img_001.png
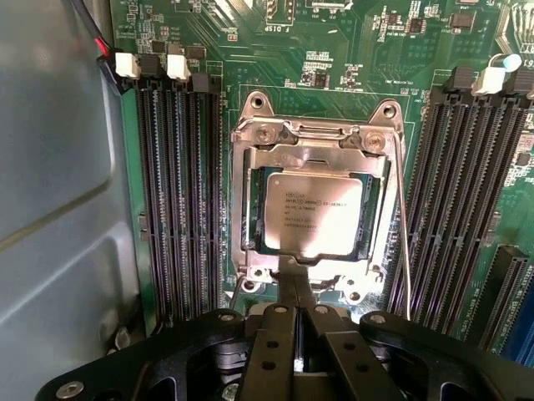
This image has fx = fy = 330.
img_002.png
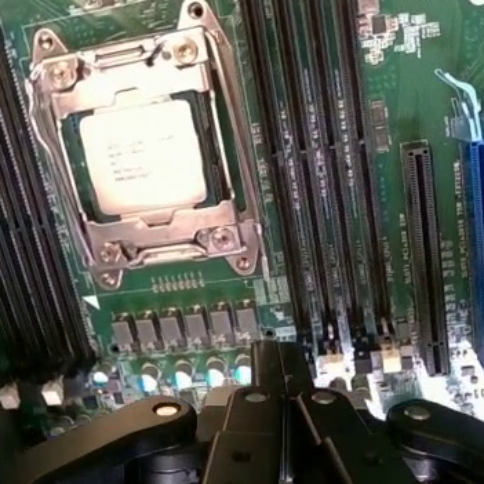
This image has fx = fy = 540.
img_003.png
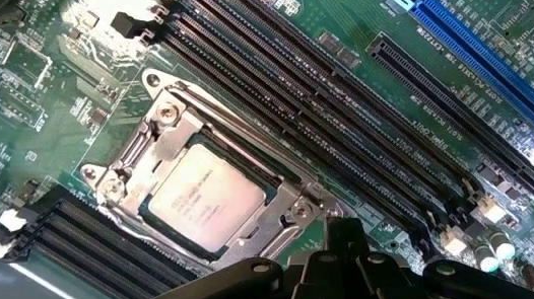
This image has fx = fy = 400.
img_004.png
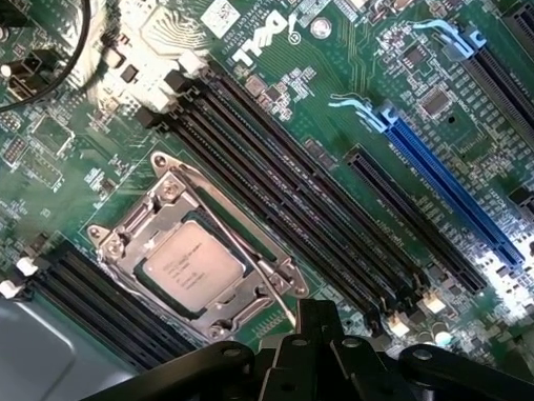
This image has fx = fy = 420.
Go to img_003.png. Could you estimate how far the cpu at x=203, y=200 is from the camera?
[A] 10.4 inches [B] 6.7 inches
B
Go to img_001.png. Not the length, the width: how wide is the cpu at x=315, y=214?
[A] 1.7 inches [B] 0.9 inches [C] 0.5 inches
A
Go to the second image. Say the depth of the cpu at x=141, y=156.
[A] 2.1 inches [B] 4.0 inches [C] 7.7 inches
C
